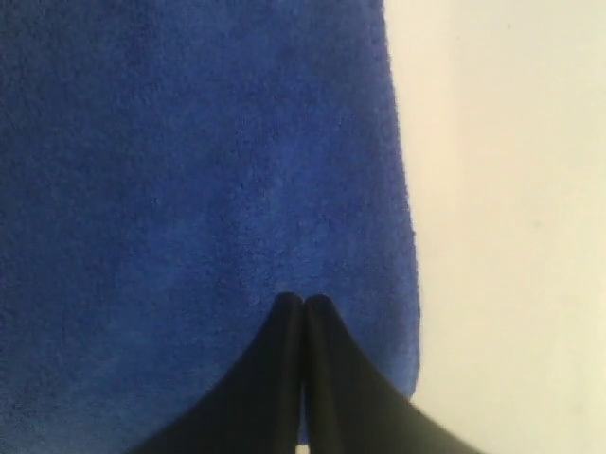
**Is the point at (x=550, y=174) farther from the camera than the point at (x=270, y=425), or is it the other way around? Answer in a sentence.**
Comparing the point at (x=270, y=425) and the point at (x=550, y=174), the more distant object is the point at (x=550, y=174).

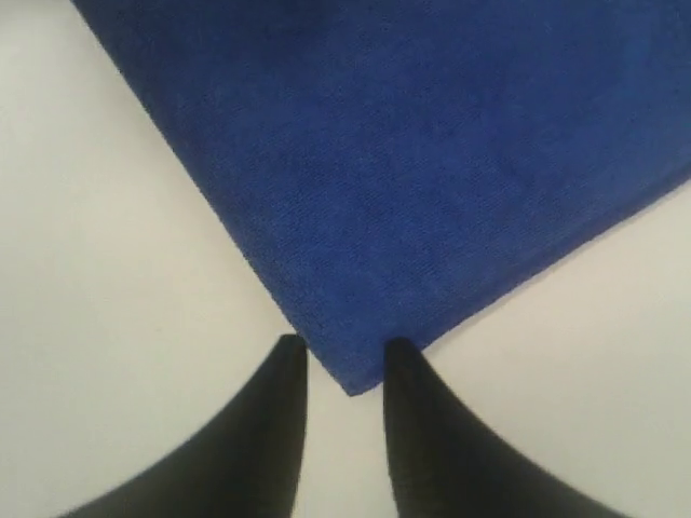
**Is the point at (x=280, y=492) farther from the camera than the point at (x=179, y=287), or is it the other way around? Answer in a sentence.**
Comparing the point at (x=179, y=287) and the point at (x=280, y=492), the more distant object is the point at (x=179, y=287).

